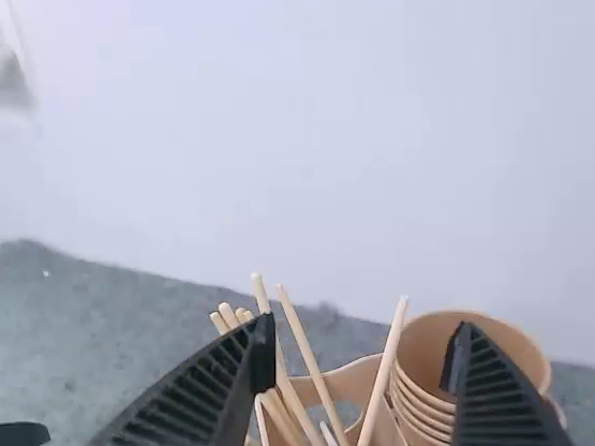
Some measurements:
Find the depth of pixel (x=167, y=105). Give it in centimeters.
That's 45.9 cm.
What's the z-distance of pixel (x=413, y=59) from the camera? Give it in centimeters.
35.3 cm, roughly.
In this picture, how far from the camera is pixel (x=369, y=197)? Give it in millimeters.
It's about 427 mm away.
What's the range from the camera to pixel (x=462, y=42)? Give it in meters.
I'd say 0.335 m.
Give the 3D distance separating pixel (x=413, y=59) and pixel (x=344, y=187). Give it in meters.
0.124 m
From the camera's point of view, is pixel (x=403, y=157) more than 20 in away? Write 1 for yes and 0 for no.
0
